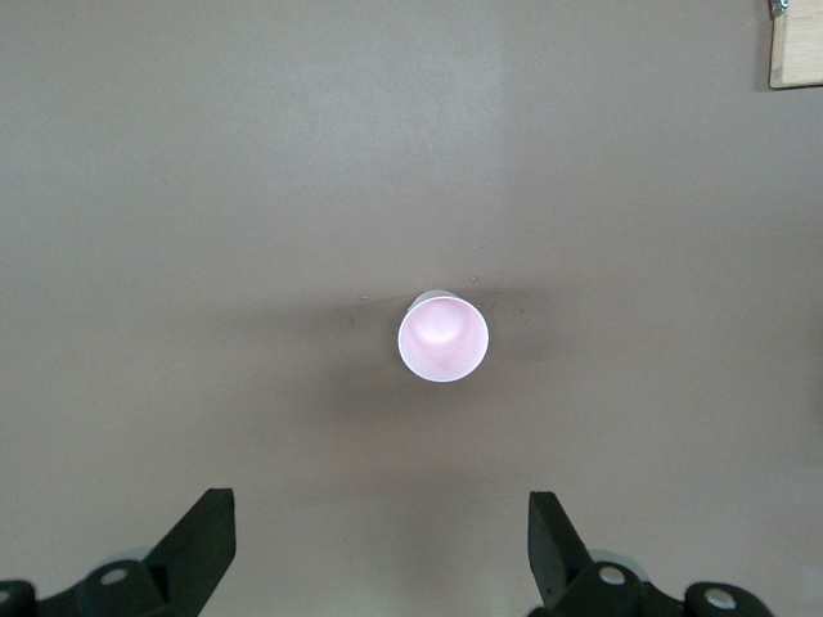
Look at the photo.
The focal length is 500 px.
Depth-wise, along the approach, the pink cup lies in front of the fingers by 0.341 m.
Depth aside, aligning with the pink cup needs a move of 0.039 m to the right and 0.016 m up.
